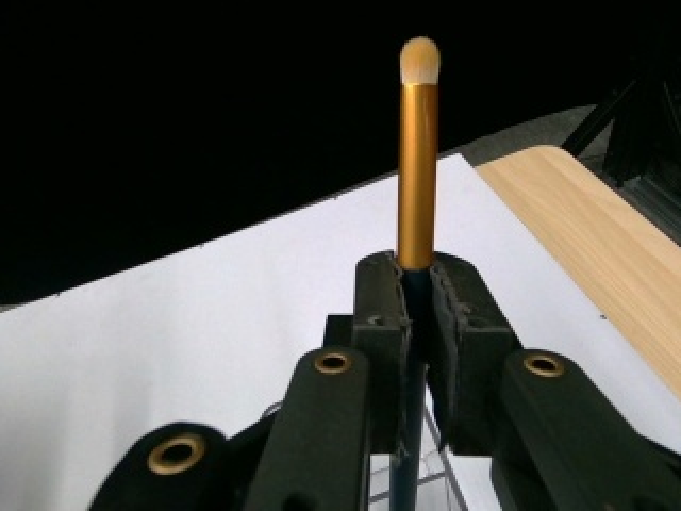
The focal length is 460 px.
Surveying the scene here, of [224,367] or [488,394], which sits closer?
[488,394]

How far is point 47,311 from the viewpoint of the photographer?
1.298ft

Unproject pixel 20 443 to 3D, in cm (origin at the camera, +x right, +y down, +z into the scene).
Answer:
(-21.2, 12.5, 31.7)

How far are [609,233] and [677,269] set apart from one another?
0.180 feet

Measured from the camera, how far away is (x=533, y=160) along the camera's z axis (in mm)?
436

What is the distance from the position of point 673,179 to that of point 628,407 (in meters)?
1.27

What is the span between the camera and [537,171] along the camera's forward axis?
42.5 cm

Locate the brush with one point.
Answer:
(418, 139)

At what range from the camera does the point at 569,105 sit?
1.24m

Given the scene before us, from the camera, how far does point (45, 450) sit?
1.017 ft

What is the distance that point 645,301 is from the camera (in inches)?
12.36

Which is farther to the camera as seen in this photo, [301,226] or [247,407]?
[301,226]

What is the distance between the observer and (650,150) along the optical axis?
124.1 cm

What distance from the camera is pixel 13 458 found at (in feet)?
1.02

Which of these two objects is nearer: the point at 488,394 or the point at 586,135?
the point at 488,394

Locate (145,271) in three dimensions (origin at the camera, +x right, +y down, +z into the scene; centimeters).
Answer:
(-16.7, 1.4, 40.7)

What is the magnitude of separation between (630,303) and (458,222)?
13.7 centimetres

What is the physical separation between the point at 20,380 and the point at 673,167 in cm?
146.2
